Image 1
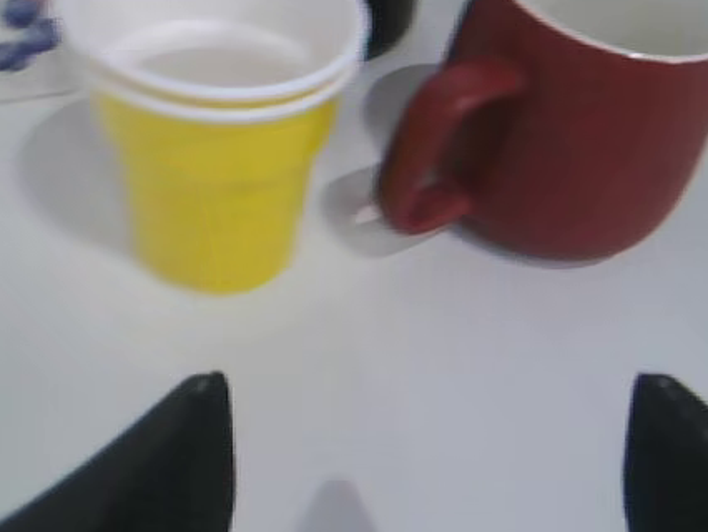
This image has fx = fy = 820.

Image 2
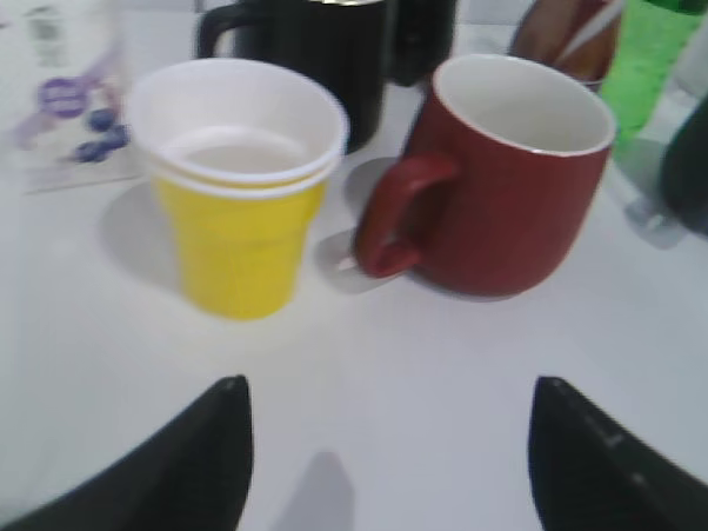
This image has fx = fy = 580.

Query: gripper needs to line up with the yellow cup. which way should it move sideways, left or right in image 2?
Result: left
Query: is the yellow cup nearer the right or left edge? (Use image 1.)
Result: left
